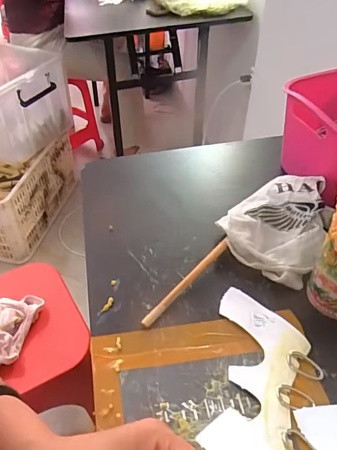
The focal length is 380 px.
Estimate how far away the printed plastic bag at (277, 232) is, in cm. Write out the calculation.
Opposite edges: (290, 174), (290, 288)
Actual span ≈ 14.2 cm
Apparent span = 288 − 174 = 114 px
Distance from the camera = focal length × actual span ÷ apparent span = 380 × 14.2 ÷ 114 = 47.3 cm
